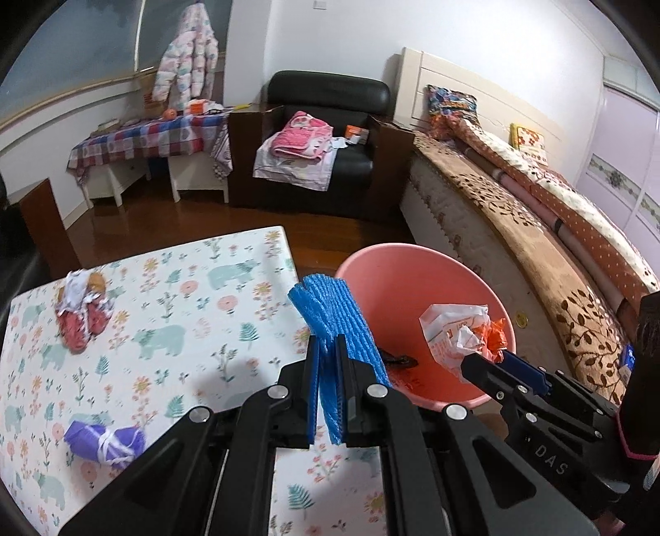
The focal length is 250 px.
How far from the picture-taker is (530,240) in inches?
19.20

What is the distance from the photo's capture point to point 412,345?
0.41m

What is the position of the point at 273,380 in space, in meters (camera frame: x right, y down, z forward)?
(-0.049, 0.091, 0.214)

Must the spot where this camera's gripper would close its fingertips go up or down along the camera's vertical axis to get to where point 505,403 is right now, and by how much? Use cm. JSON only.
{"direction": "down", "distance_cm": 3.5}

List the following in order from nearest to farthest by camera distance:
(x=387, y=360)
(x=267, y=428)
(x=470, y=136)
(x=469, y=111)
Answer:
1. (x=267, y=428)
2. (x=387, y=360)
3. (x=470, y=136)
4. (x=469, y=111)

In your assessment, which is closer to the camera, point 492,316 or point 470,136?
point 492,316

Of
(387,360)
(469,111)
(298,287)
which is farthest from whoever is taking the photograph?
(469,111)

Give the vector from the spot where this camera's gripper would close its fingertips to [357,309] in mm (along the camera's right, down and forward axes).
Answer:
(17, -18, 12)

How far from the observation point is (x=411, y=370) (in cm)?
41.8

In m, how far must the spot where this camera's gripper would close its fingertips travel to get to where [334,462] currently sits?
0.12

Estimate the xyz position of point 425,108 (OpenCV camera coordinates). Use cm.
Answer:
(66.7, -117.9, 136.3)

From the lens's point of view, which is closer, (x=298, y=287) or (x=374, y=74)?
(x=298, y=287)

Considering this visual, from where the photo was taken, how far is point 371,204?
1.28 metres

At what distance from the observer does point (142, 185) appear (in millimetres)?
1510

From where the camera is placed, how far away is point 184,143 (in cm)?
104.6

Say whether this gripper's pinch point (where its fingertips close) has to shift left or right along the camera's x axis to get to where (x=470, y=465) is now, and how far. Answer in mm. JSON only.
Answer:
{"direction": "right", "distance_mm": 36}

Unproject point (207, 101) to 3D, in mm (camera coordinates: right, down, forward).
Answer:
(-719, -1069, 1117)

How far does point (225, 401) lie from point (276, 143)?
116.1cm

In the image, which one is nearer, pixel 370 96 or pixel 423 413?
pixel 423 413

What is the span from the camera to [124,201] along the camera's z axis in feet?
4.41

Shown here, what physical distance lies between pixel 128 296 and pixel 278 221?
108.5cm

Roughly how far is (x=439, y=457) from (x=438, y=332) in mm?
120

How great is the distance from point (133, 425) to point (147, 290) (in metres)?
0.17

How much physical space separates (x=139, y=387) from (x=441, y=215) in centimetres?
97.8

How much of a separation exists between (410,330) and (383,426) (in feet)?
1.17

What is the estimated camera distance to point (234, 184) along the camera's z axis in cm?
123.1

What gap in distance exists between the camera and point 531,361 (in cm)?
39.6
